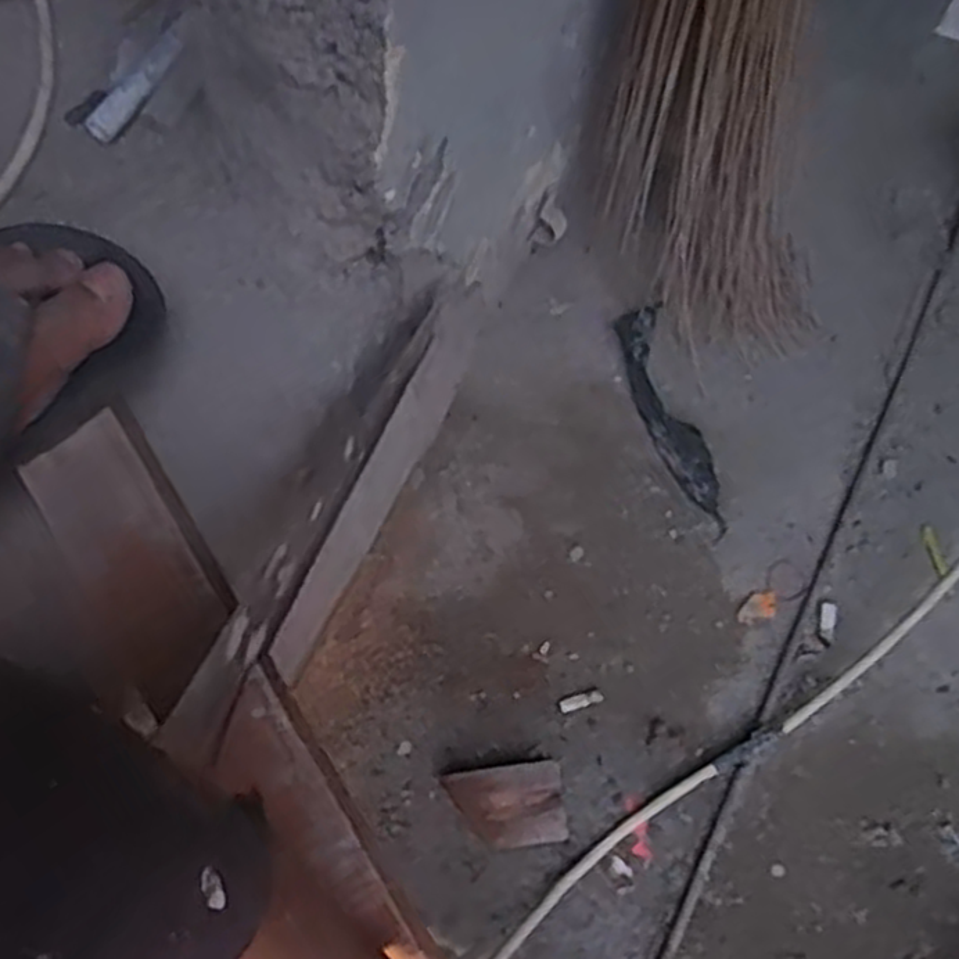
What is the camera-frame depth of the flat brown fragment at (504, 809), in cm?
70.4
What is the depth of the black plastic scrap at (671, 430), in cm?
81.0
